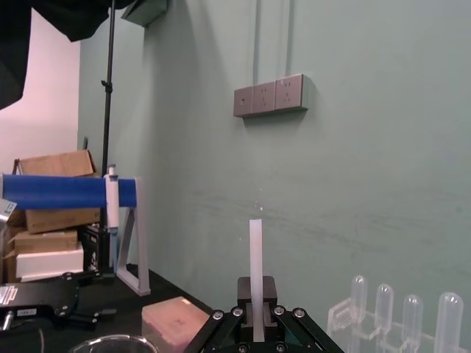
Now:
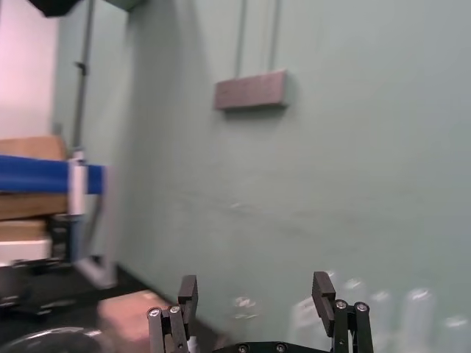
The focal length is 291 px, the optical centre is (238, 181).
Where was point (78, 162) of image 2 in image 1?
[110, 177]
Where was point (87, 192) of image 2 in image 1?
[119, 205]
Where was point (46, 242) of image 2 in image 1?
[80, 251]
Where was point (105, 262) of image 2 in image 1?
[140, 270]
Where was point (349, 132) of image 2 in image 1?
[371, 132]
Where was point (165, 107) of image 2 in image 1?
[186, 117]
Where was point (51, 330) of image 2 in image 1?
[104, 337]
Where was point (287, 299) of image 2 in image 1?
[317, 301]
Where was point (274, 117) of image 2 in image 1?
[293, 121]
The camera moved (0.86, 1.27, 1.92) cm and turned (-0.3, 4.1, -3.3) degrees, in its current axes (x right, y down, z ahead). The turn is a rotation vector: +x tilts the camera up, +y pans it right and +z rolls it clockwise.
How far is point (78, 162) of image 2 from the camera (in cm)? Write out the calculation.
In image 1: (110, 177)
Lens distortion: small
Without the rotation = (110, 177) rotated by (0.3, -4.1, 3.3) degrees = (85, 167)
Shift in x = 85 − 78 = 7 px, too small to triangulate
Estimated depth ≈ 60.2 cm
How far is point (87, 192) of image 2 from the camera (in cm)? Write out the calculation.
In image 1: (119, 205)
Lens distortion: small
Without the rotation = (119, 205) rotated by (0.3, -4.1, 3.3) degrees = (93, 197)
Shift in x = 93 − 87 = 6 px, too small to triangulate
Estimated depth ≈ 63.8 cm
